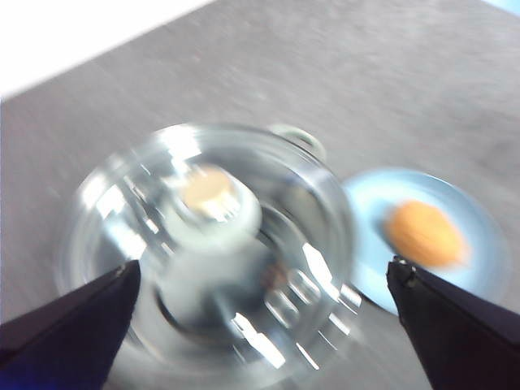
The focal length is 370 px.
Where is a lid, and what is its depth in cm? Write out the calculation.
Position in the image: (231, 218)
Edges: (58, 256), (349, 256)
Size in the image = 349 − 58 = 291 px
Real size ≈ 23.6 cm
Depth = focal length × real size / size in the image = 370 × 23.6 / 291 = 30.0 cm
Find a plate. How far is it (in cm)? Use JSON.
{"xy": [376, 191], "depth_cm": 49.4}
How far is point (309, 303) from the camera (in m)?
0.300
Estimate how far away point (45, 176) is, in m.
0.501
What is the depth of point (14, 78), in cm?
58.8
